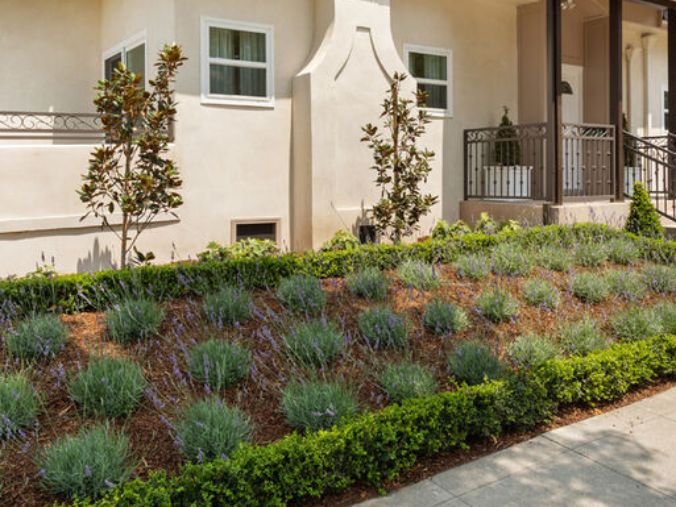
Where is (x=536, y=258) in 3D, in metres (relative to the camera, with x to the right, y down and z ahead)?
(2.59, 0.01, 7.86)

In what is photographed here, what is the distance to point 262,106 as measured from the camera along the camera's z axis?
876 cm

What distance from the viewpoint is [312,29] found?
360 inches

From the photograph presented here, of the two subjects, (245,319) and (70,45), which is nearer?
(245,319)

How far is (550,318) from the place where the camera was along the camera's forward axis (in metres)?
6.20

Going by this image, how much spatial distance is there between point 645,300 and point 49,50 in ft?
32.4

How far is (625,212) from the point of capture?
10.4 m

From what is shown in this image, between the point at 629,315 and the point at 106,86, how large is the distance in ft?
20.6

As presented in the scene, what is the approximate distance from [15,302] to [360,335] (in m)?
3.30

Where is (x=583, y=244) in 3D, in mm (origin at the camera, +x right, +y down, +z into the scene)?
(3453, -192, 8520)

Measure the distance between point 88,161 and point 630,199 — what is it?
9.00 meters

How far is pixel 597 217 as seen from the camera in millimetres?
10088

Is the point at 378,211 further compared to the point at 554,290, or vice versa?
the point at 378,211

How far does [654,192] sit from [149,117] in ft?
28.9

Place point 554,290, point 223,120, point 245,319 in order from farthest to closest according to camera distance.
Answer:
1. point 223,120
2. point 554,290
3. point 245,319

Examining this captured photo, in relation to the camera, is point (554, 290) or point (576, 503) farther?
point (554, 290)

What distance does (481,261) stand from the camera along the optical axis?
7.42 meters

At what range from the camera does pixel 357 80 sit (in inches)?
359

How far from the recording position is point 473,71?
1122cm

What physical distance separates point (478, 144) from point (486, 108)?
89 cm

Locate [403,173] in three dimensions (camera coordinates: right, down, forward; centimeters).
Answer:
(102, -131, 915)

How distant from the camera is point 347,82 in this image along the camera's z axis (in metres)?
8.99

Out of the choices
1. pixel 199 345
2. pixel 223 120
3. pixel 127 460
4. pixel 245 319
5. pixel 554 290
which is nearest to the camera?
pixel 127 460
